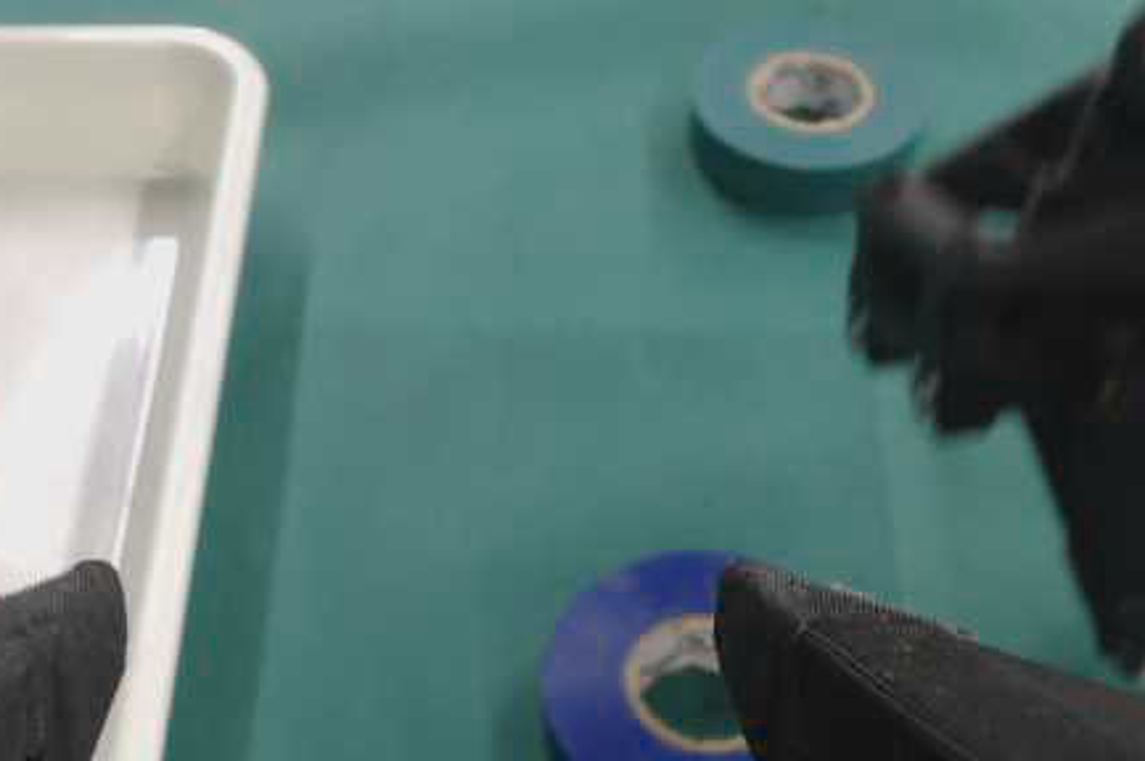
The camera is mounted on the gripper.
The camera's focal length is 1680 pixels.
width across the blue tape at pixel 794,167 - 2.6 in
depth of the blue tape at pixel 794,167 - 19.5 in
